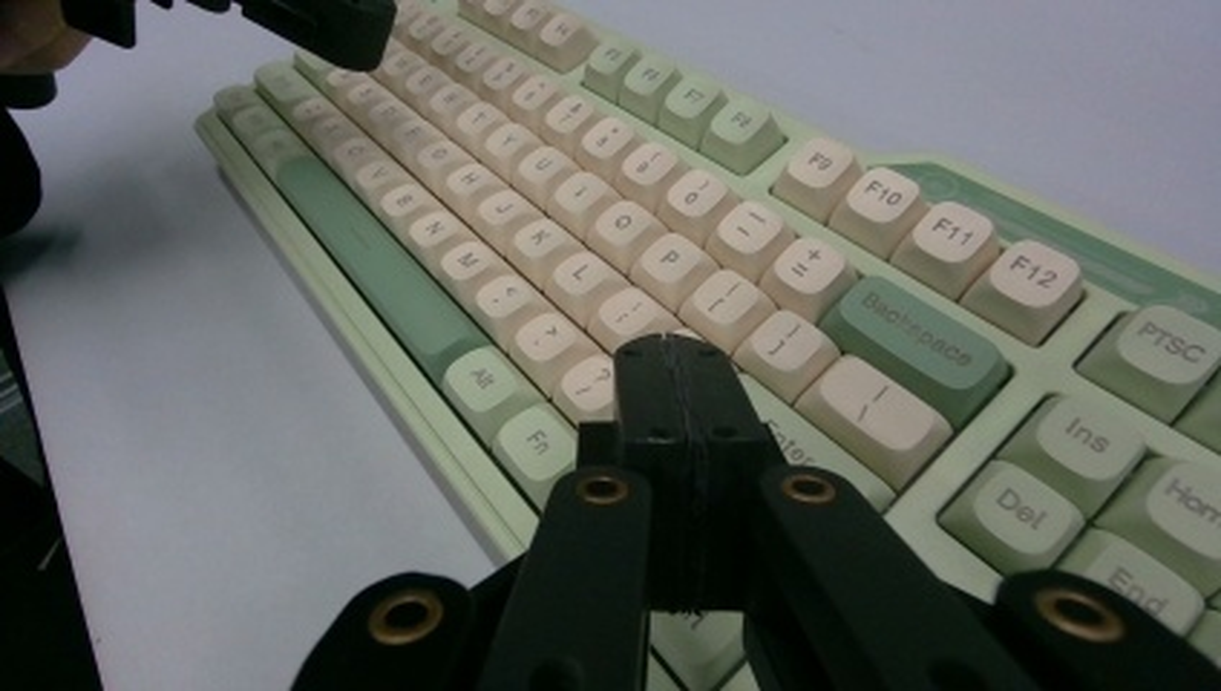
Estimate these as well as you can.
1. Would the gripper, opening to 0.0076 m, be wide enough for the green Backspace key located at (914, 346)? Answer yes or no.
No.
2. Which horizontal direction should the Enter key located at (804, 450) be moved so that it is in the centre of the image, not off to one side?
Left.
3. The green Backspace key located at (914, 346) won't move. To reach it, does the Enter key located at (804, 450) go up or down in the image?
Up.
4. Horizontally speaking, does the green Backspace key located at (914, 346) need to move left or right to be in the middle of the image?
Left.
